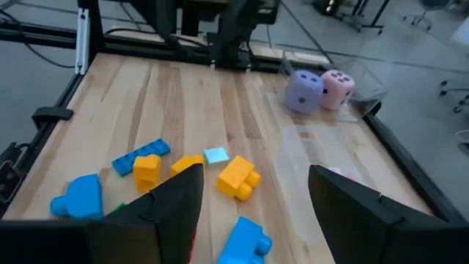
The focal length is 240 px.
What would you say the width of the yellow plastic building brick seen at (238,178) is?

About 5.7 cm.

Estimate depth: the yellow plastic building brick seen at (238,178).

It's 39.7 cm away.

